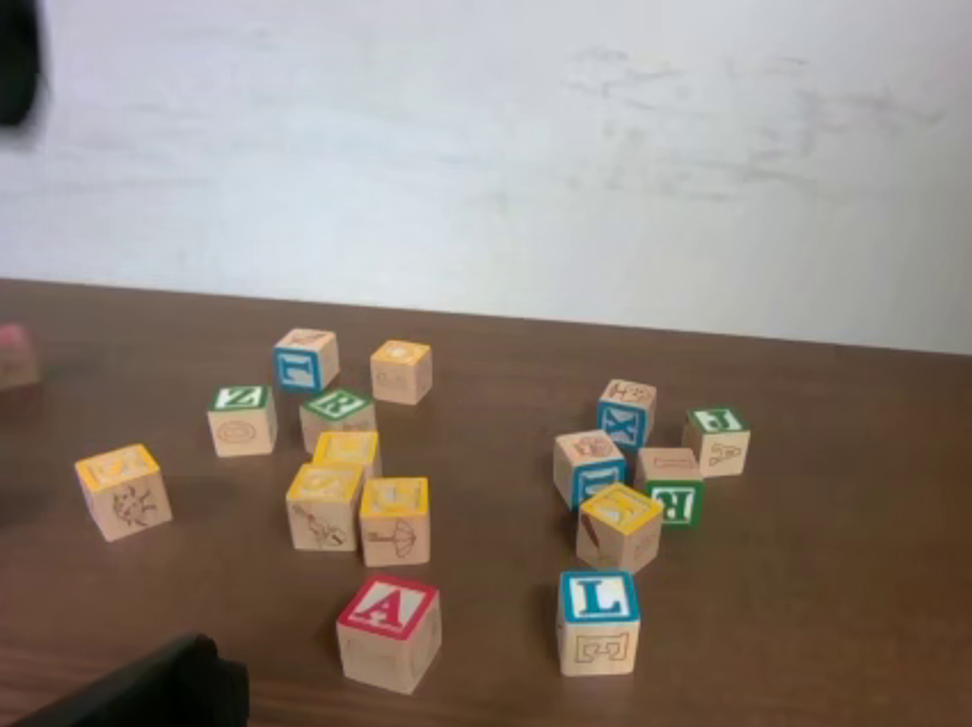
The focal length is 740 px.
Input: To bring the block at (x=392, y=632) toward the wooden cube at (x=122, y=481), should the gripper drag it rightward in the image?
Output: No
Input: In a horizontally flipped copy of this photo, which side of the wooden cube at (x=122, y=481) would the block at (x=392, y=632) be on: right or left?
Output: Left
